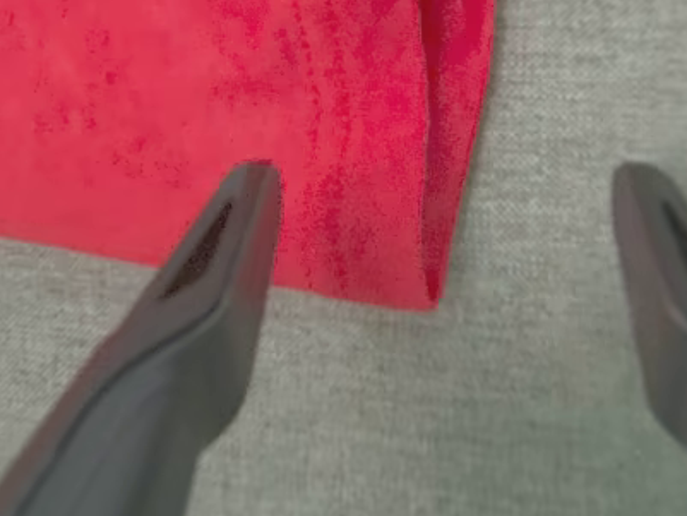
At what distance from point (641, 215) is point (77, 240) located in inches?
3.92

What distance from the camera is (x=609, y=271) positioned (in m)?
0.129

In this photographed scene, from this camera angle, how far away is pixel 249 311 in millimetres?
94

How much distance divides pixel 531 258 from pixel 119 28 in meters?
0.077

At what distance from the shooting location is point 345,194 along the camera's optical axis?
0.427ft

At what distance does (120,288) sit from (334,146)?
5.1cm

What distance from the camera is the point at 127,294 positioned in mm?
155

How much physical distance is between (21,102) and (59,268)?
3.1 centimetres

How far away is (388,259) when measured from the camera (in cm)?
13.3

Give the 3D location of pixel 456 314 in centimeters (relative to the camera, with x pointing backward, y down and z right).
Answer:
(-13.7, 0.9, 1.9)

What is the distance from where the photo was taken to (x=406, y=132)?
0.126 meters

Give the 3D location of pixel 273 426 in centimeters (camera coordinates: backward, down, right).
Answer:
(-14.9, 2.8, -1.1)

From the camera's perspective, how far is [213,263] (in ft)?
0.304

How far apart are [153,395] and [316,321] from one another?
6.7 cm

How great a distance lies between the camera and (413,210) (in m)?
0.129

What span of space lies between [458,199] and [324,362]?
0.036 m

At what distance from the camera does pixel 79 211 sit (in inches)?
5.90

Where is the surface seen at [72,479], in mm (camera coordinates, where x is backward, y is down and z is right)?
(-73, 17, -21)
